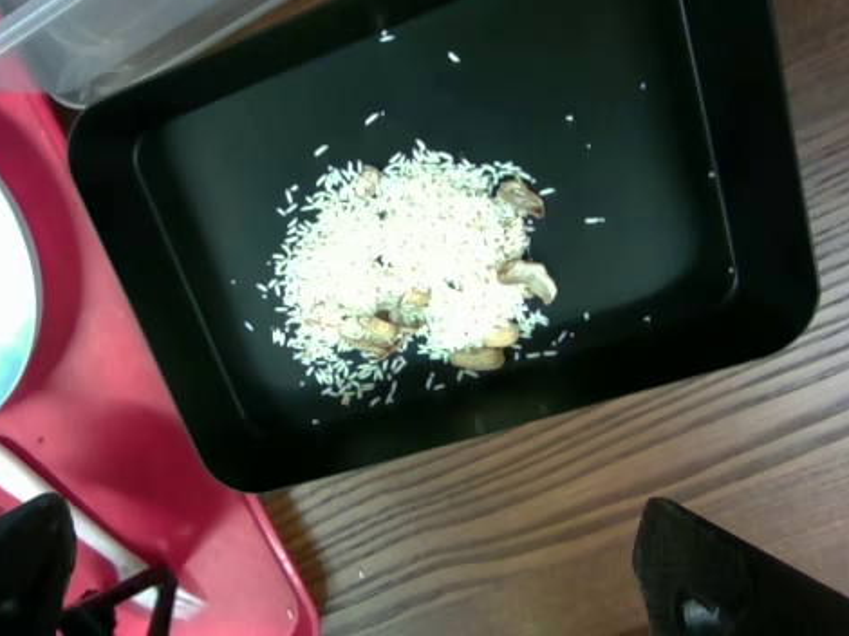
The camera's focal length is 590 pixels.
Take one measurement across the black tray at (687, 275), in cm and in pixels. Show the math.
Physical size ≈ 27.2 cm
Opposite edges: (126, 290), (786, 114)
Size in the image = sqrt((786 - 126)^2 + (290 - 114)^2) = 683 px
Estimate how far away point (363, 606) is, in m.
0.34
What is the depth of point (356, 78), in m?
0.26
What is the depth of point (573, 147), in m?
0.26
